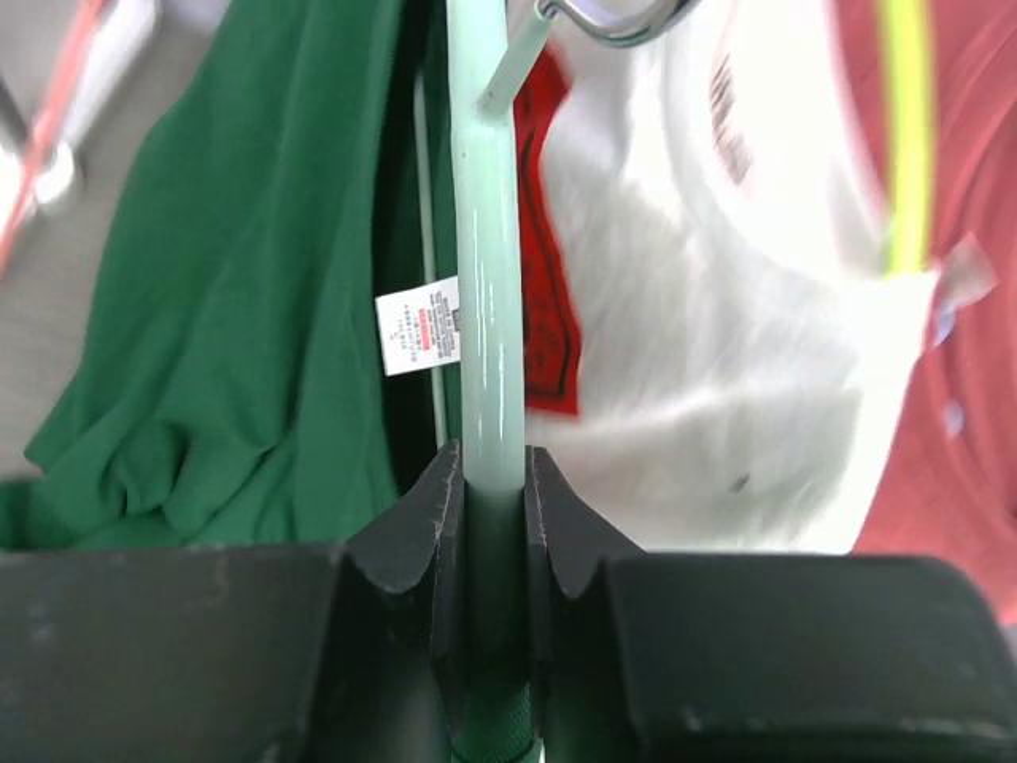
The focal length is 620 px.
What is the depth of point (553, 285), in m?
0.321
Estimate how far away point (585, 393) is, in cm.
32.5
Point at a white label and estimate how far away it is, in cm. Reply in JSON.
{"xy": [418, 318], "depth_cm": 18.2}
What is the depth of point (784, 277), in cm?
21.0
